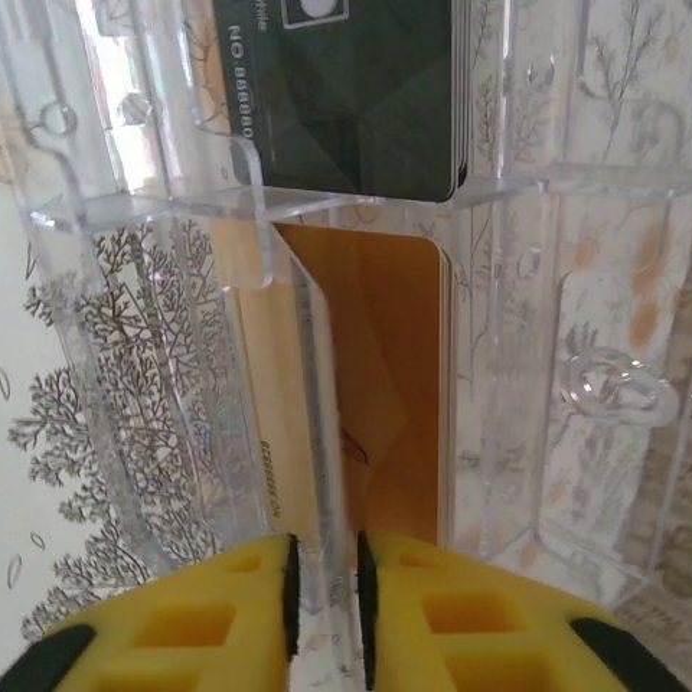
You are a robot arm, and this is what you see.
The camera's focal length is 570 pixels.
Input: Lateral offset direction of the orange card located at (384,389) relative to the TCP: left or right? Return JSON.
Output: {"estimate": "right"}
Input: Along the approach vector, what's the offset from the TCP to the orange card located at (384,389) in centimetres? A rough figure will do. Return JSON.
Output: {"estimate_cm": 2}
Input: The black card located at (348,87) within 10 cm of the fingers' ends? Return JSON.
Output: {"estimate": true}
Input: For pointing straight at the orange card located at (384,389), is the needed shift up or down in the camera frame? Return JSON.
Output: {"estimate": "up"}
